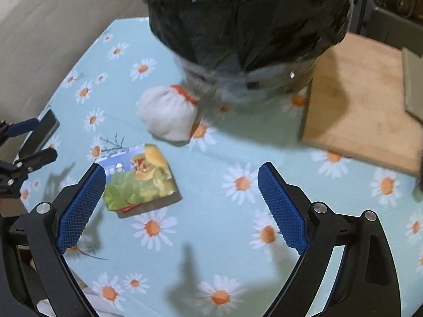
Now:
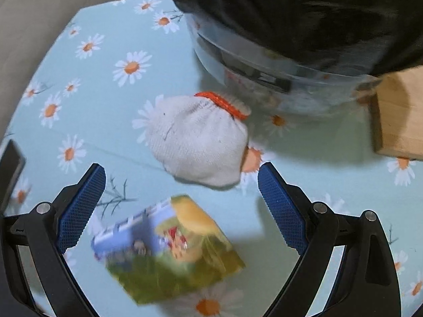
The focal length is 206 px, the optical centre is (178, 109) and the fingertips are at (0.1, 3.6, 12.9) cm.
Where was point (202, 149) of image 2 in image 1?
[164, 114]
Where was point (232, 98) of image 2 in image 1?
[188, 89]
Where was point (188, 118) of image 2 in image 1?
[160, 98]
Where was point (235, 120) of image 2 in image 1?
[188, 102]
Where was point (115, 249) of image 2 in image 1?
[105, 167]
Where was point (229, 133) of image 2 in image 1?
[181, 108]
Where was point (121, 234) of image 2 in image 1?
[111, 159]
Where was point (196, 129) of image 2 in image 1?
[163, 104]
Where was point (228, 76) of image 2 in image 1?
[187, 77]
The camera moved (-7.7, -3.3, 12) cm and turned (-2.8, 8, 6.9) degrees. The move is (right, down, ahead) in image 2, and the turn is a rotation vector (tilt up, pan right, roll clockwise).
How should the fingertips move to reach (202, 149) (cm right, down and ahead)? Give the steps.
In image 1: (164, 114)
Lens distortion: small
Without the rotation = (164, 114) rotated by (2.8, -8, -6.9) degrees = (135, 107)
Shift in x = 135 − 202 = -67 px
Pixels from centre = 135 − 178 = -43 px
Depth = (focal length × move right − pixels from centre × move ahead) ÷ shift = (206 × (-7.7) − (-43) × 12) ÷ (-67) = (-1586.2 − (-516)) ÷ (-67) = -1070.2 ÷ (-67) = 16.0 cm
Right of the camera = (x − centre x) × depth ÷ focal length = (202 − 178) × 16.0 ÷ 206 = 1.9 cm
Down from the camera = (y − centre y) × depth ÷ focal length = (149 − 109) × 16.0 ÷ 206 = 3.1 cm
Offset = (right, down, depth) − fingertips = (1.9, 3.1, 16.0) − (0.1, 3.6, 12.9) = (1.8, -0.5, 3.1) cm
Between the fingers? no
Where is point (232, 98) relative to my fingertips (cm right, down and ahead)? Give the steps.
In image 1: (188, 89)
Lens distortion: small
Without the rotation = (188, 89) rotated by (2.8, -8, -6.9) degrees = (156, 79)
Shift in x = 156 − 232 = -76 px
Pixels from centre = 156 − 178 = -22 px
Depth = (focal length × move right − pixels from centre × move ahead) ÷ shift = (206 × (-7.7) − (-22) × 12) ÷ (-76) = (-1586.2 − (-264)) ÷ (-76) = -1322.2 ÷ (-76) = 17.4 cm
Right of the camera = (x − centre x) × depth ÷ focal length = (232 − 178) × 17.4 ÷ 206 = 4.6 cm
Down from the camera = (y − centre y) × depth ÷ focal length = (98 − 109) × 17.4 ÷ 206 = -0.9 cm
Offset = (right, down, depth) − fingertips = (4.6, -0.9, 17.4) − (0.1, 3.6, 12.9) = (4.5, -4.5, 4.5) cm
Between the fingers? no
